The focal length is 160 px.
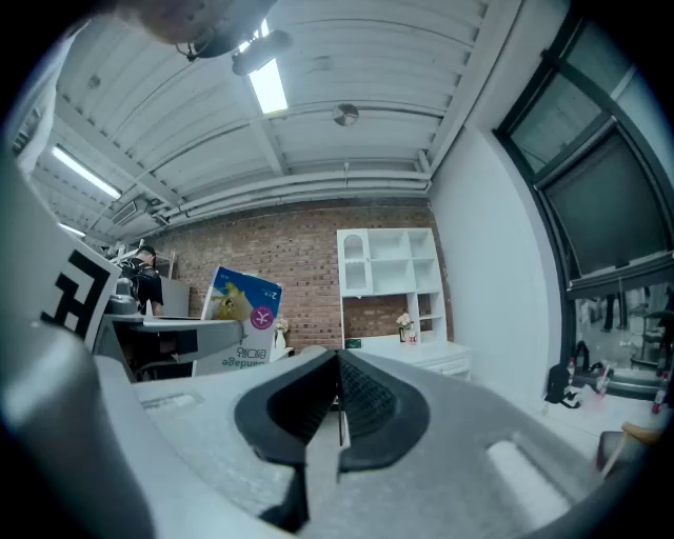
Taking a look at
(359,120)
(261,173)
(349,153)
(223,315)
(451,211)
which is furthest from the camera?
(261,173)

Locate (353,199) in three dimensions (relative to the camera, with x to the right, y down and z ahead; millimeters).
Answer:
(244, -933, 2073)

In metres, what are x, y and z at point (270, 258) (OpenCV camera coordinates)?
(-0.838, -0.108, 1.932)

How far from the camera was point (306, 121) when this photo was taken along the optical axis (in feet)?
4.289

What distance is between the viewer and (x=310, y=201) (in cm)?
210.2

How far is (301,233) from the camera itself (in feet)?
6.534

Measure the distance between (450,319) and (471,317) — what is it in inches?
14.96

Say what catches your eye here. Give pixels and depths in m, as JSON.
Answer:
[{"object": "white counter", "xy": [421, 358], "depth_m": 0.983}]

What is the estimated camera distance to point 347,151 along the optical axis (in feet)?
5.637

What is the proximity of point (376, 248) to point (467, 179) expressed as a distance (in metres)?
1.263

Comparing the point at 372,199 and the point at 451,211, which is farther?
the point at 372,199

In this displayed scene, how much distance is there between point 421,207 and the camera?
1.991 meters

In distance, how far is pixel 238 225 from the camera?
6.808 feet

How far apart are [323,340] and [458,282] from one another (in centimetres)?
168.1

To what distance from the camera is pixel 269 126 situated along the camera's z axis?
1.243 metres

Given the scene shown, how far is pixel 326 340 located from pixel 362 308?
0.539 metres

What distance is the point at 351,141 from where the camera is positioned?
62.50 inches

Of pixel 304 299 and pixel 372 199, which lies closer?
pixel 304 299
